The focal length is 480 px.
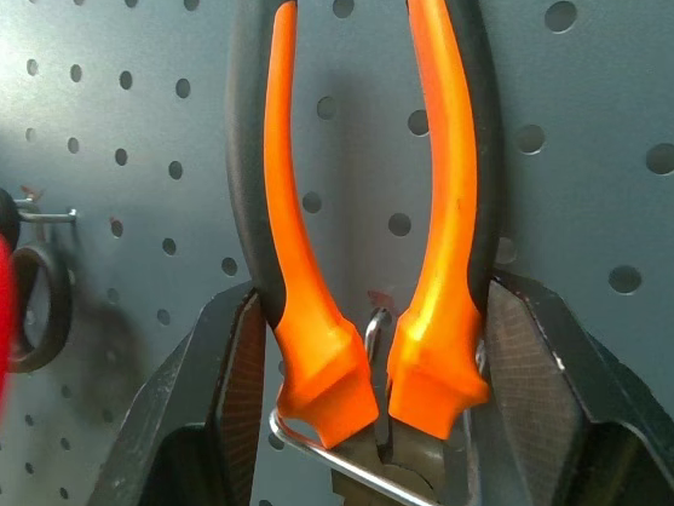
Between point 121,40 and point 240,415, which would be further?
point 121,40

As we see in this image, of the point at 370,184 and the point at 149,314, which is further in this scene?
the point at 149,314

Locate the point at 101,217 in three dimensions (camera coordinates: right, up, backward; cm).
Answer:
(-8.2, 1.2, -16.3)

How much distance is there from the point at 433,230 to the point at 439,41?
34 millimetres

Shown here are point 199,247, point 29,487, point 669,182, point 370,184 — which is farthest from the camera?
point 29,487

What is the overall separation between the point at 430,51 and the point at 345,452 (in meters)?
0.084

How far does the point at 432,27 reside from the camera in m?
0.085

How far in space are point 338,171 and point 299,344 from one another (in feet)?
0.169

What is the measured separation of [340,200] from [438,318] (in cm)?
4.9

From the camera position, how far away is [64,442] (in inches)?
7.72

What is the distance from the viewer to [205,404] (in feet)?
0.208

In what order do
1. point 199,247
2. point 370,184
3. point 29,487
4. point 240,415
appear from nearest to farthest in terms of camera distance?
point 240,415 < point 370,184 < point 199,247 < point 29,487

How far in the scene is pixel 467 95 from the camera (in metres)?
0.087

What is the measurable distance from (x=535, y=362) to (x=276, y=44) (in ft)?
0.220

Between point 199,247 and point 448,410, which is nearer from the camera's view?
point 448,410

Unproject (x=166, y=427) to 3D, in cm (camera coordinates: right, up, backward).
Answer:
(-2.2, -2.3, -6.1)

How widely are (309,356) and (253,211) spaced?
0.029m

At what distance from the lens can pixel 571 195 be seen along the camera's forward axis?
0.101 m

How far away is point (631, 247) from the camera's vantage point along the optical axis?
0.325 ft

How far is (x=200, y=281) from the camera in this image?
0.481 ft

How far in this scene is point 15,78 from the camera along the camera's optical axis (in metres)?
0.171

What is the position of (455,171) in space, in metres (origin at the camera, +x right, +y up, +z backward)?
(0.021, 0.015, -0.085)

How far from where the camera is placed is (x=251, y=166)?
82 mm
